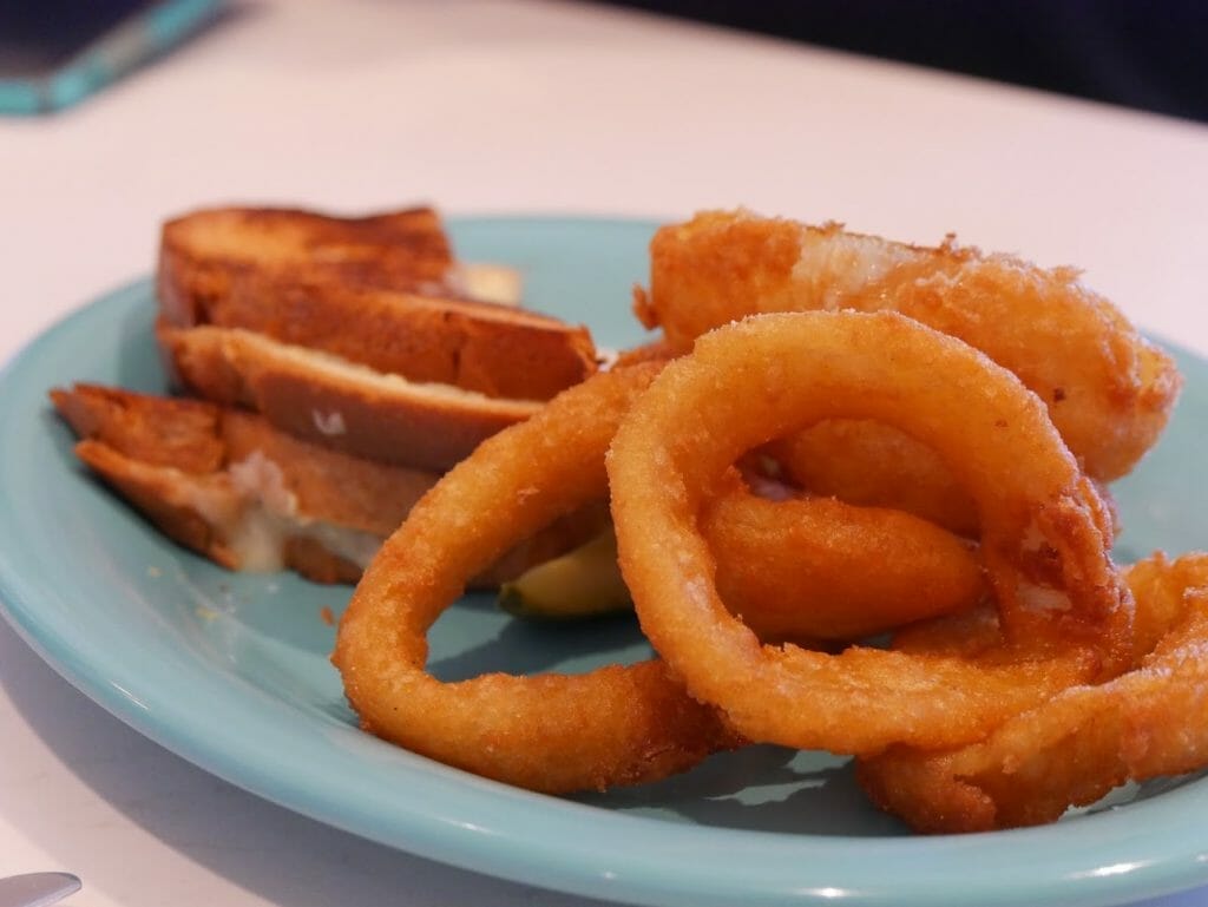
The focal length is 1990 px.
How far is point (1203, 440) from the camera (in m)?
0.430
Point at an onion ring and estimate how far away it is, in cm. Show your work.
Position in the image: (936, 294)
Edge pixels: (655, 236), (1176, 386)
Size in pixels = sqrt((1176 - 655)**2 + (386 - 236)**2) = 542 px
Real size ~ 9.4 cm
Distance = focal length * real size / size in pixels = 1990 * 9.4 / 542 = 34.5 cm
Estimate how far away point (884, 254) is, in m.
0.344
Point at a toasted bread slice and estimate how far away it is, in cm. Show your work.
Position in the image: (263, 486)
Edge pixels: (60, 413), (568, 549)
Size in pixels = sqrt((568 - 60)**2 + (549 - 413)**2) = 526 px
Real size ~ 10.7 cm
Distance = focal length * real size / size in pixels = 1990 * 10.7 / 526 = 40.5 cm
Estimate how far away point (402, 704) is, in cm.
31.6
